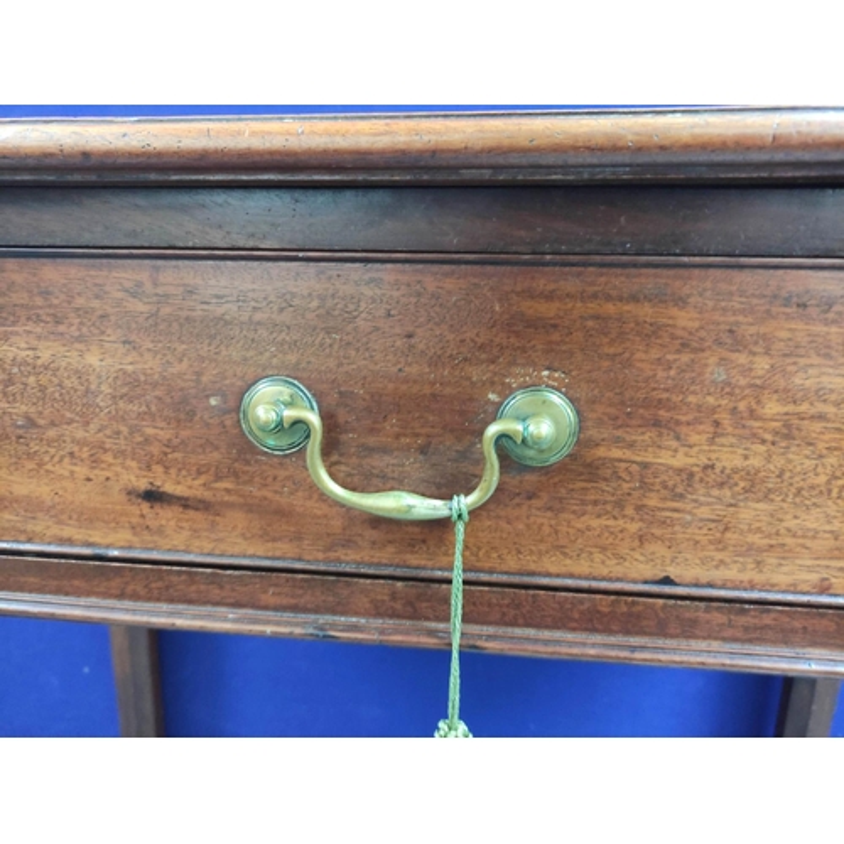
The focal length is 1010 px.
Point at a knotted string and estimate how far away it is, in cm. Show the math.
Position in the image: (456, 627)
Edge pixels: (453, 736), (459, 495)
Apparent span = √((459 − 453)² + (736 − 495)²) = 241 px
Actual span ≈ 8.3 cm
Distance from the camera = focal length × actual span / apparent span = 1010 × 8.3 / 241 = 34.8 cm
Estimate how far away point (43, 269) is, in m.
0.345
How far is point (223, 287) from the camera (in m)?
0.339
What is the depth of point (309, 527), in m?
0.358
